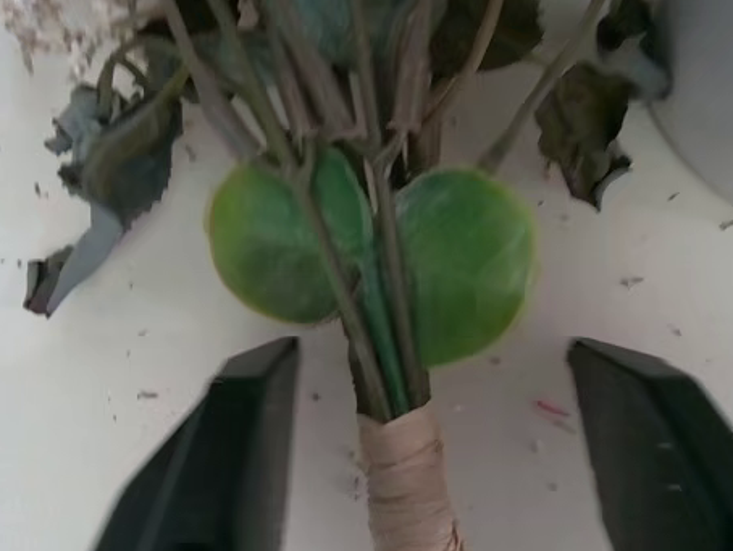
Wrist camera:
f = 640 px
[request] What distance is the wrapped stem binding @ (409, 498) from the camera at?
[reply] 95 millimeters.
[request] If I'm looking through this camera, how far away is the spot at (118, 88)?
[reply] 126 millimeters.
[request] Can you measure the spot at (118, 88) to the wrapped stem binding @ (409, 498)?
[reply] 94 millimeters.
[request] Find the distance between the spot at (485, 42) and the camera.
[reply] 104 millimeters.
[request] Quick check: how far is the spot at (280, 76) from the spot at (485, 42)?
[reply] 34 millimeters.
[request] What's the depth of the spot at (662, 325) in this frame?
[reply] 124 millimeters.
